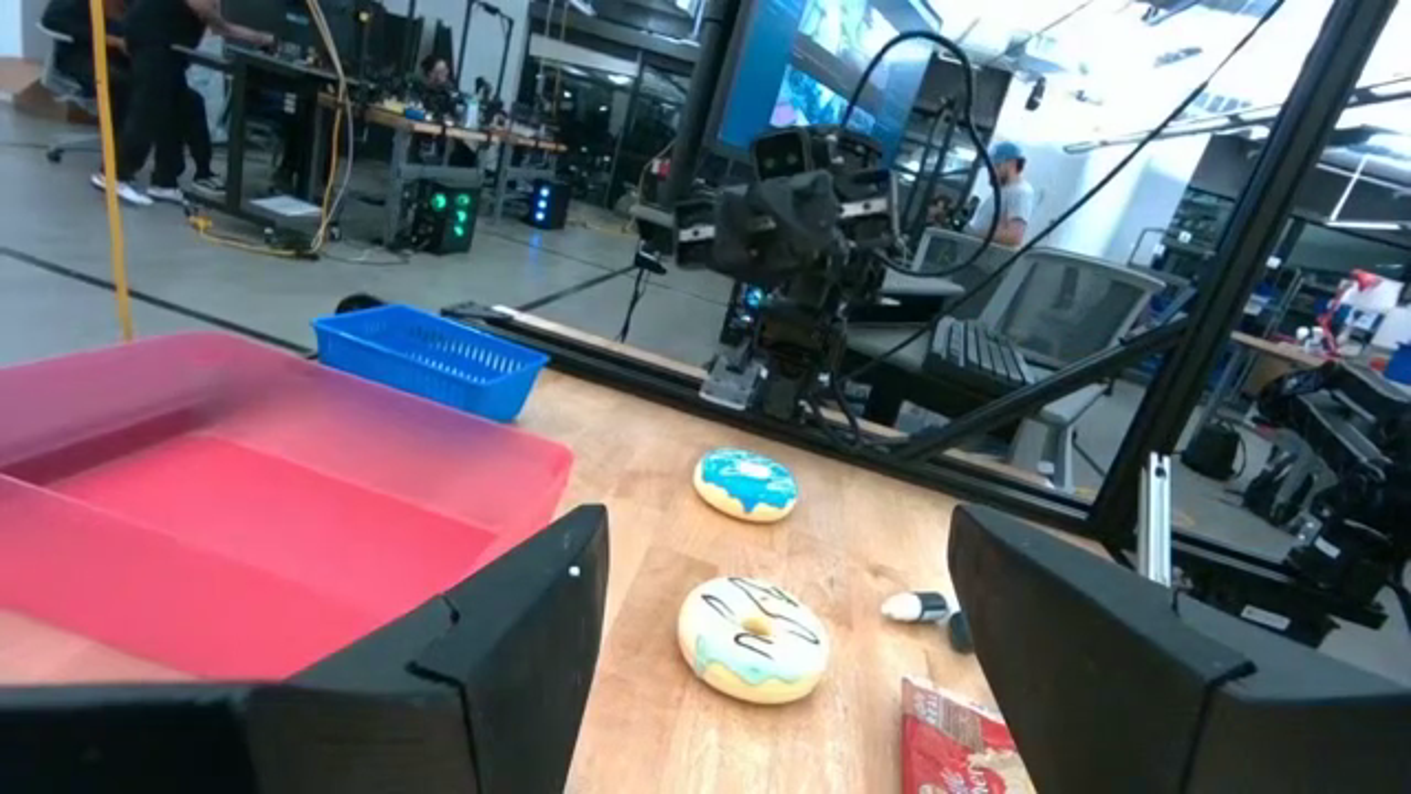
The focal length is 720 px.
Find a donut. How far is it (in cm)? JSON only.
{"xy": [752, 638], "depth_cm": 36.8}
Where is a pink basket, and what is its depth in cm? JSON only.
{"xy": [252, 499], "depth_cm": 40.3}
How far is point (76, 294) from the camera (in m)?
2.647
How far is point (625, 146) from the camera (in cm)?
455.8
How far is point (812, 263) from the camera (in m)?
0.594
